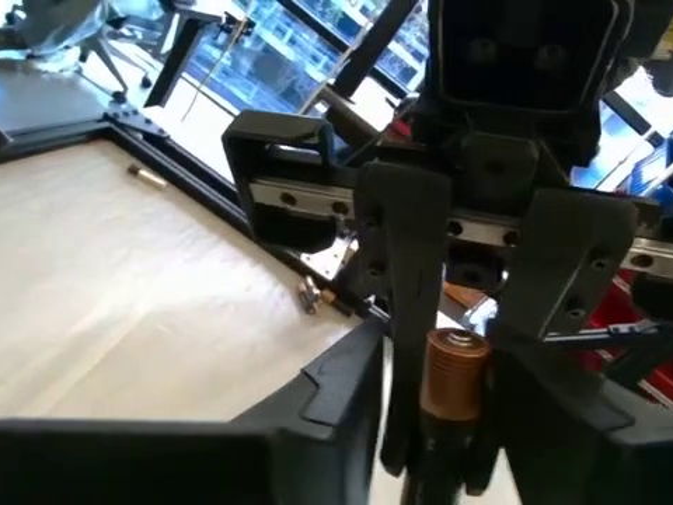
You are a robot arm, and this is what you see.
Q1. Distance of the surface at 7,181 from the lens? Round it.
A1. Somewhere near 0.4 meters.

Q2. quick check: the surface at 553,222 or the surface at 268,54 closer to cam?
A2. the surface at 553,222

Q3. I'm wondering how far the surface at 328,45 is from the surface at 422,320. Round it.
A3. About 3.4 meters, straight-line.

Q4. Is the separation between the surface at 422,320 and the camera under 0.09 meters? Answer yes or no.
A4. No

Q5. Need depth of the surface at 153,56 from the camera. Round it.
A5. I'd estimate 2.5 meters.

